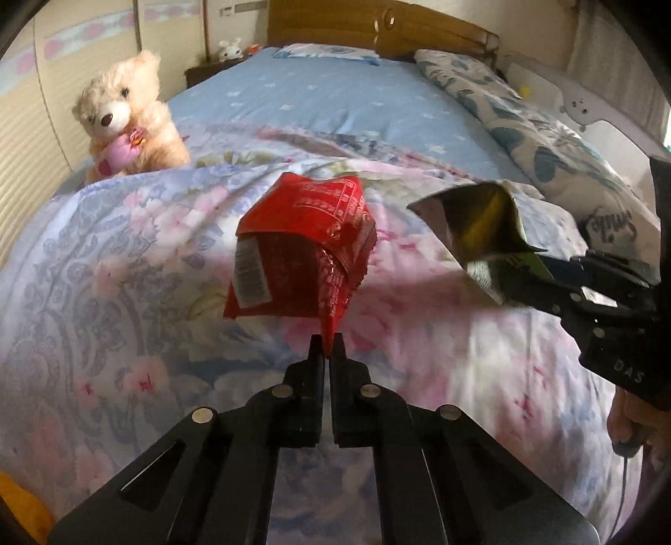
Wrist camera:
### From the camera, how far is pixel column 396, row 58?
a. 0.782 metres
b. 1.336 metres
b

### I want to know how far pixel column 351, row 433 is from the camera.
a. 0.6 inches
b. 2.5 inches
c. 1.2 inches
b

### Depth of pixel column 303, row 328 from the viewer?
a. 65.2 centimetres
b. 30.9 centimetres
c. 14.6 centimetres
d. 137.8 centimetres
c

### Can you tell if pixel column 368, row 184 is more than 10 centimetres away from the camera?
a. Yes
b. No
a

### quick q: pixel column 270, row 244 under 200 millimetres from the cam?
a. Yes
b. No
a

